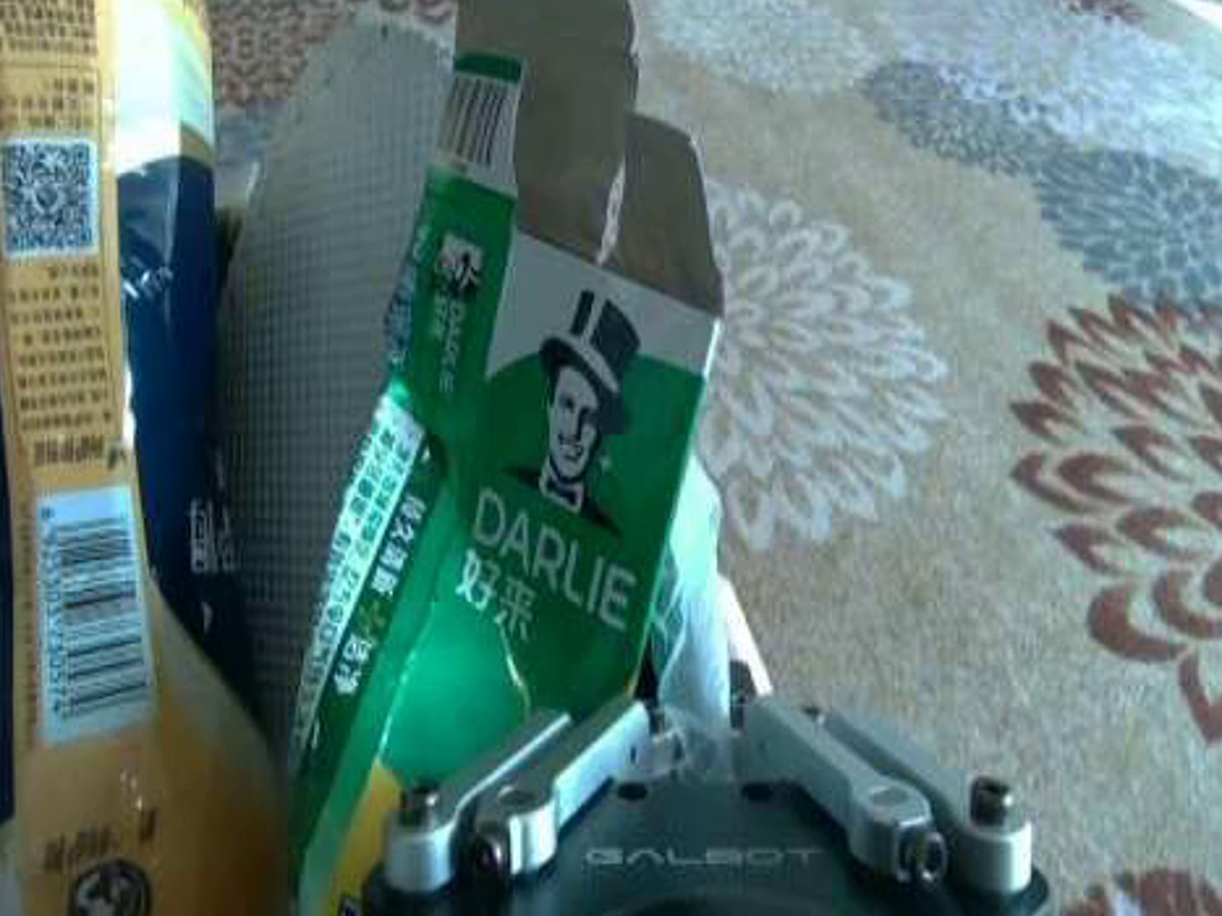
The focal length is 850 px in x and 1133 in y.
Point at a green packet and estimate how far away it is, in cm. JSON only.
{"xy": [522, 464], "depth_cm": 14.7}
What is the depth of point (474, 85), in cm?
15.7
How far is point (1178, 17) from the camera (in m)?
1.545
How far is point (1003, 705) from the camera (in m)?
0.555
